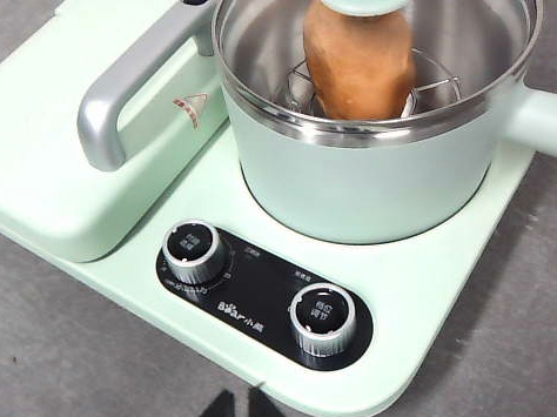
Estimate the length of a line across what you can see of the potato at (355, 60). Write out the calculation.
Real size ≈ 5.6 cm
Opposite edges: (306, 60), (413, 60)
Size in pixels = 413 - 306 = 107 px
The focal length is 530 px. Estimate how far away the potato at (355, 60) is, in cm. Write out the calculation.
Depth = focal length * real size / size in pixels = 530 * 5.6 / 107 = 27.7 cm
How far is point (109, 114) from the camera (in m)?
0.295
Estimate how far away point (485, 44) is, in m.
0.277
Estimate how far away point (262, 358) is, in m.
0.279
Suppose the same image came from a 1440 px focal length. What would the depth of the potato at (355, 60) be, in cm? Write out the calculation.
Depth = focal length * real size / size in pixels = 1440 * 5.6 / 107 = 75.4 cm
